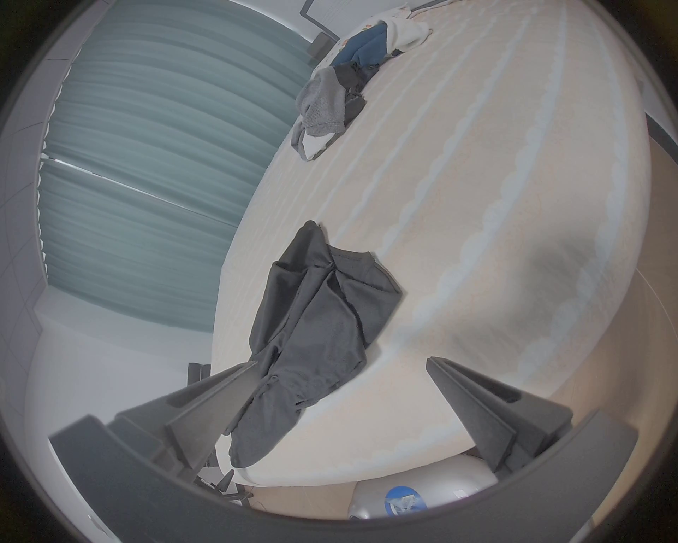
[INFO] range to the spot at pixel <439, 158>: 154 mm.
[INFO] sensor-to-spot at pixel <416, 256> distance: 151 mm.
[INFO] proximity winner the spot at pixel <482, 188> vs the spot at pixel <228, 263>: The spot at pixel <482, 188>.
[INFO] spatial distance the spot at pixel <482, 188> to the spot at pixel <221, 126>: 1711 mm.
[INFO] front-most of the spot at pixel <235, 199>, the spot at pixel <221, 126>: The spot at pixel <221, 126>.
